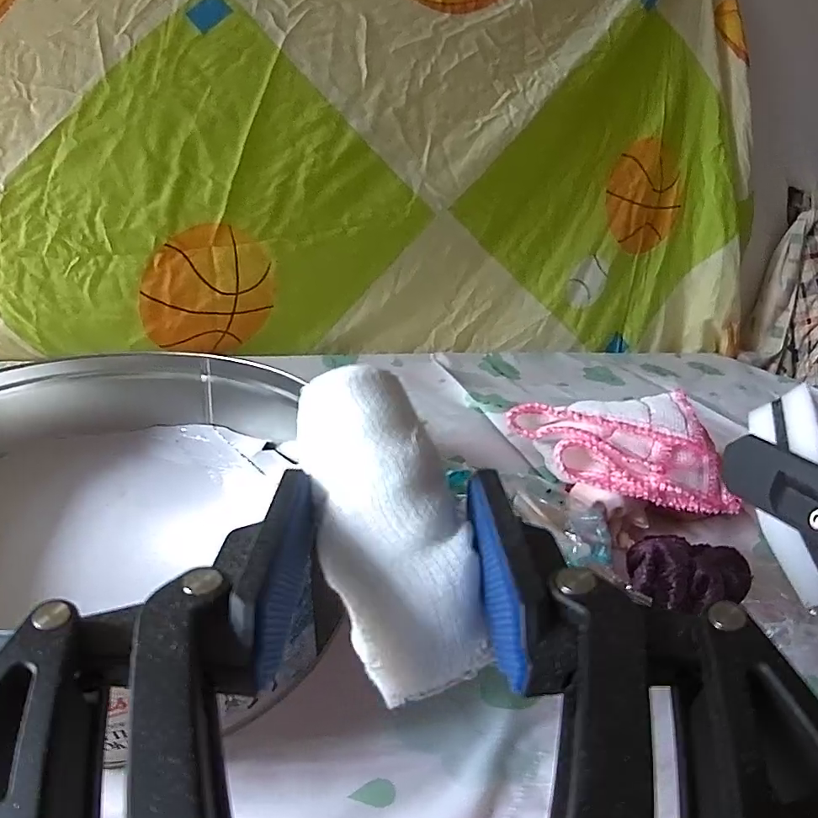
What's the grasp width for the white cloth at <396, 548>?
approximately 0.033m

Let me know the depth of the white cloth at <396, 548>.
approximately 0.101m

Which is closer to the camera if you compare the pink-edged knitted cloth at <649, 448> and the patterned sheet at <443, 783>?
the patterned sheet

